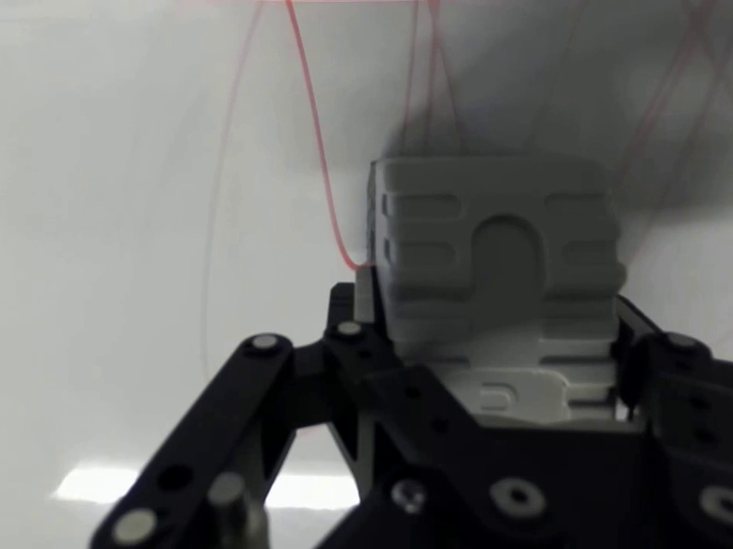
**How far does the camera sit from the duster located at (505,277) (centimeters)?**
13.4

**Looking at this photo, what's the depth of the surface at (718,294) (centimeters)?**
18.0

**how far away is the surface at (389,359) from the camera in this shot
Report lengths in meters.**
0.116

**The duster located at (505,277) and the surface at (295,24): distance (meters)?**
0.098

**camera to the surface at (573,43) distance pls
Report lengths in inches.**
6.2

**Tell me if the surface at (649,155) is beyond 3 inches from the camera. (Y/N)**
Y

